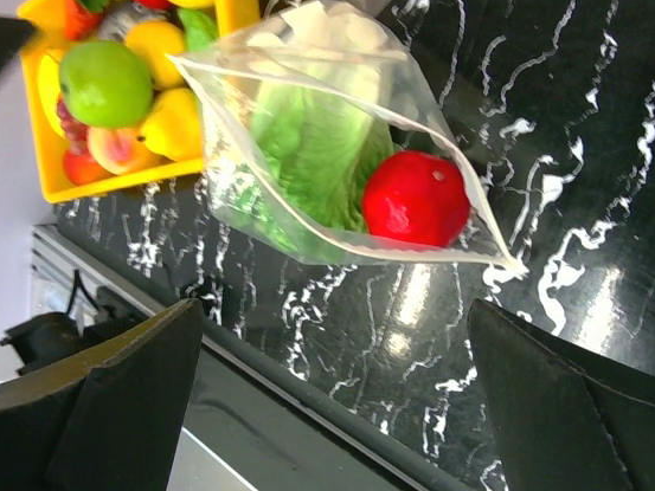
(1) hey, could you tell me where the lemon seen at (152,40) is compared to the gripper's fingertips? i'd like x, y, z in m, with the camera's axes being x right, y down, z forward.
Solution: [-0.181, -0.223, 0.299]
